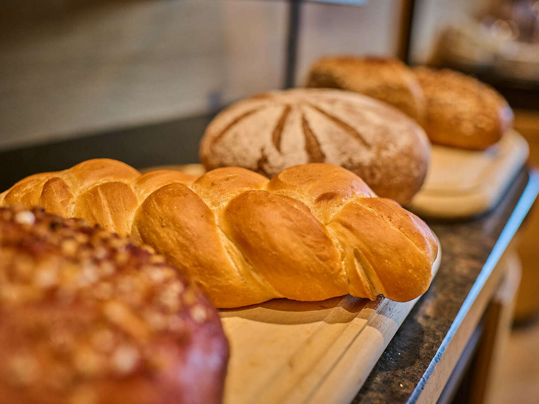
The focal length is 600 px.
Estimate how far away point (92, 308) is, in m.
0.370
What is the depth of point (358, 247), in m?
0.464
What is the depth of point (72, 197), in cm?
48.4
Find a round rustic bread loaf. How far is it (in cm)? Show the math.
Pixel: (321, 138)
Endpoints: (208, 125), (428, 150)
Size in pixels = √((428 − 208)² + (150 − 125)²) = 221 px
True size ≈ 23.5 cm
Depth = focal length × true size ÷ size in pixels = 600 × 23.5 ÷ 221 = 63.8 cm
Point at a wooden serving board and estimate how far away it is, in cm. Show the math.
Pixel: (469, 178)
Endpoints: (410, 209), (527, 146)
Size in pixels = √((527 − 410)² + (209 − 146)²) = 133 px
True size ≈ 16.7 cm
Depth = focal length × true size ÷ size in pixels = 600 × 16.7 ÷ 133 = 75.3 cm
